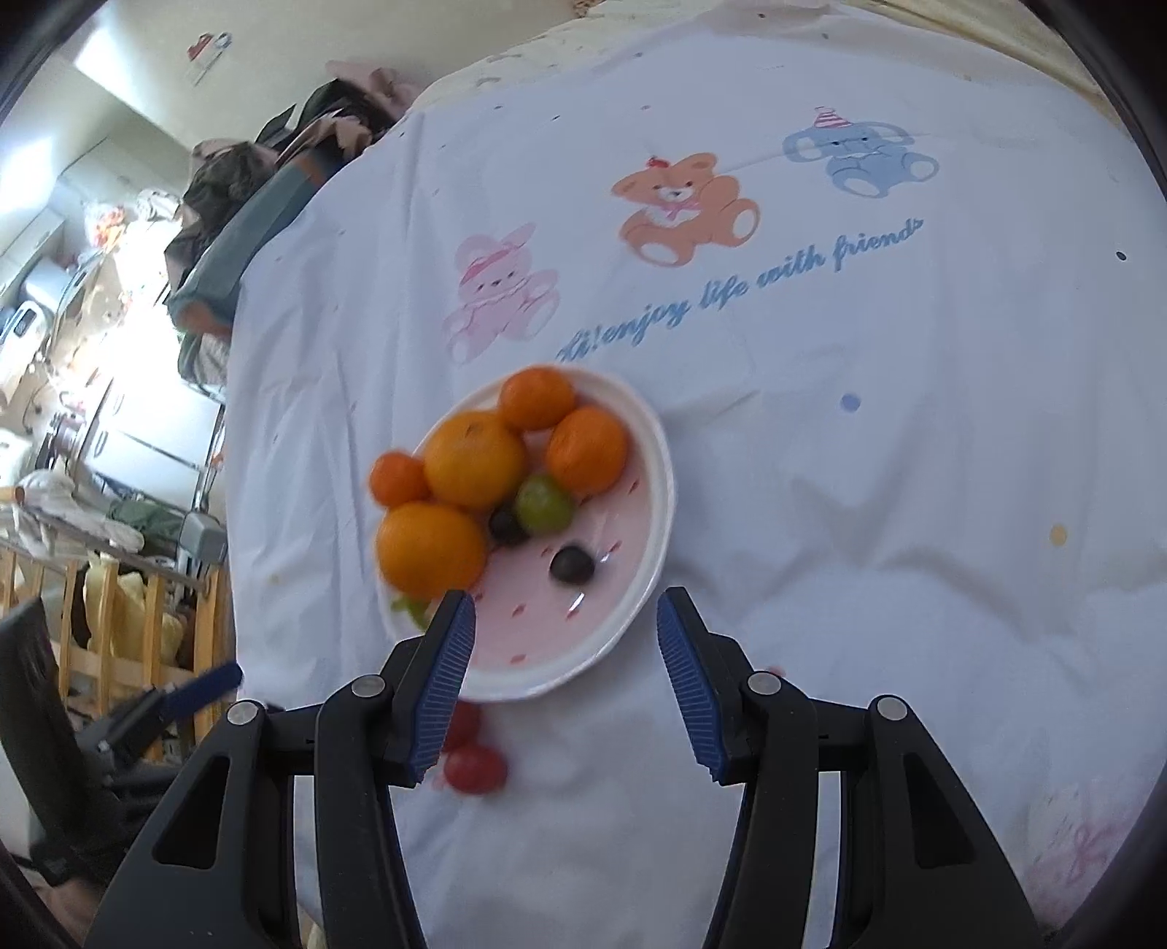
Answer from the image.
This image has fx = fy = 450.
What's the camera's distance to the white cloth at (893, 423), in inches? 6.7 inches.
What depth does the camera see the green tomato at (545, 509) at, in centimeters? 23.8 centimeters.
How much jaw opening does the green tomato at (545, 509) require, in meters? 0.033 meters.
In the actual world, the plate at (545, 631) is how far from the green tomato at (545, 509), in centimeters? 6.5 centimeters.
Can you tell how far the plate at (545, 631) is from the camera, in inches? 9.0 inches.
